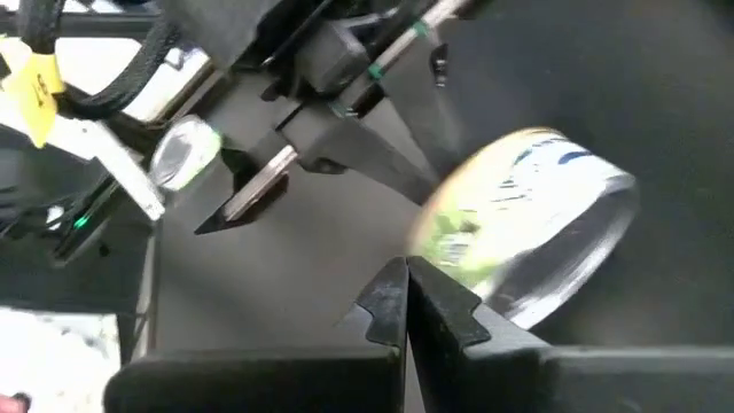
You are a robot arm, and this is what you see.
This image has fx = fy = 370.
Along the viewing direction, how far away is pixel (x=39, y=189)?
53.3 centimetres
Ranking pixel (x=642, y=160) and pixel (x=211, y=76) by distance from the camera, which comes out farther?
Pixel (x=211, y=76)
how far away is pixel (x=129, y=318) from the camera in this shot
195.5 centimetres
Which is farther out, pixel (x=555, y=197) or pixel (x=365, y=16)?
Pixel (x=365, y=16)
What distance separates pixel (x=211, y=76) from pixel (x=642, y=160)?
49.2 centimetres
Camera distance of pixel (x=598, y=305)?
16.2 centimetres
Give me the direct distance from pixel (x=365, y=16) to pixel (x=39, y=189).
61.6 centimetres
